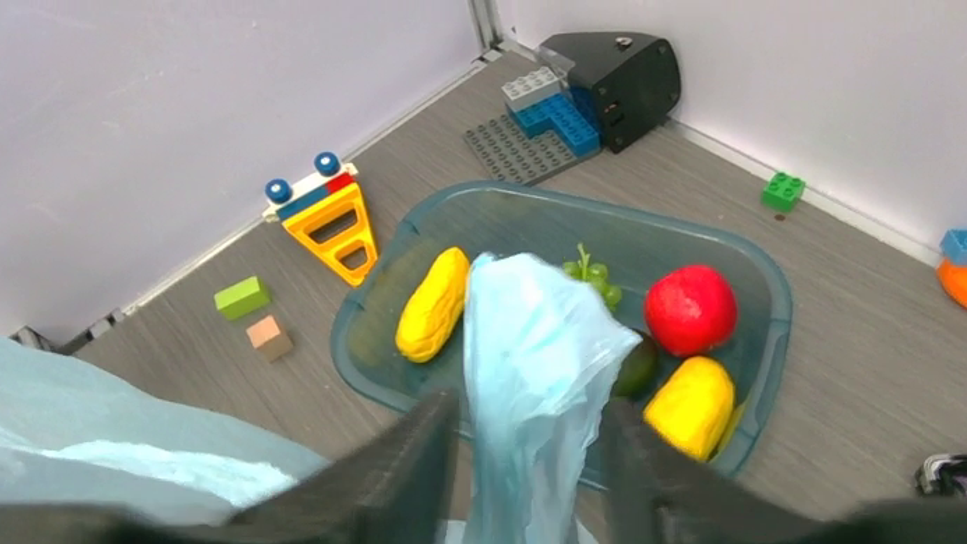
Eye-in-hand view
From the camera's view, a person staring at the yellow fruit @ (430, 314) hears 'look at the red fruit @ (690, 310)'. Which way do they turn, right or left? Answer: right
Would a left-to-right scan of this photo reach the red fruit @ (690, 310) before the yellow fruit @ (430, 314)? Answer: no
